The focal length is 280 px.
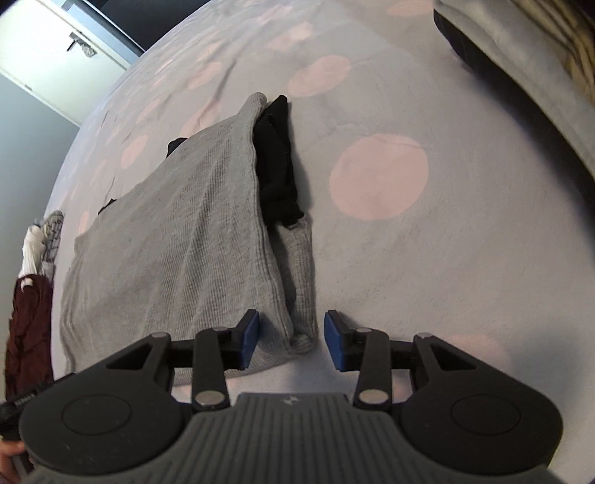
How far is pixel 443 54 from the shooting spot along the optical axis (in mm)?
189

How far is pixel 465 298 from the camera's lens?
131 mm

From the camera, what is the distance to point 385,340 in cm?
8.8

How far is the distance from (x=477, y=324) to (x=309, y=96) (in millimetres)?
240

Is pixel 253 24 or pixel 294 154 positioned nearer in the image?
pixel 294 154

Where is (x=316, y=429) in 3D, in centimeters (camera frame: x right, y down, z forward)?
(0.4, 3.5, 4.7)

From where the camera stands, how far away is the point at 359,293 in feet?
0.528

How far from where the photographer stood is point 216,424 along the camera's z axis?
47mm

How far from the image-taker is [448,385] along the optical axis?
0.056m

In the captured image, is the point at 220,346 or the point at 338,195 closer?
the point at 220,346

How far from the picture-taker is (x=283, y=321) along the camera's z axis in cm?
14.5

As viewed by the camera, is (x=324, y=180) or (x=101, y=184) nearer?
(x=324, y=180)

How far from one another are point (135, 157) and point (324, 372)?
440 mm

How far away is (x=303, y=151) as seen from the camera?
8.64 inches

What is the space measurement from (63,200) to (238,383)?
891mm

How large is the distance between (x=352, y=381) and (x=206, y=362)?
10.2cm

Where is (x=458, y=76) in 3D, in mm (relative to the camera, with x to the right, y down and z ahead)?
(142, -152, 175)

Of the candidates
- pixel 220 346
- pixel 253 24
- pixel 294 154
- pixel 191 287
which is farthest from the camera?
pixel 253 24

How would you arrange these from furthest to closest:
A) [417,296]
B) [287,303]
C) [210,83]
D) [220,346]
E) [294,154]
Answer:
1. [210,83]
2. [294,154]
3. [287,303]
4. [417,296]
5. [220,346]

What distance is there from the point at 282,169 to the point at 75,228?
0.524m

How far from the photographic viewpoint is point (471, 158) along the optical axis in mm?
152

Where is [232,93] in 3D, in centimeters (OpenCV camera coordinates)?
(-8.0, -20.5, 31.6)

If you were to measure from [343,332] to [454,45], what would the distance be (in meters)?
0.241
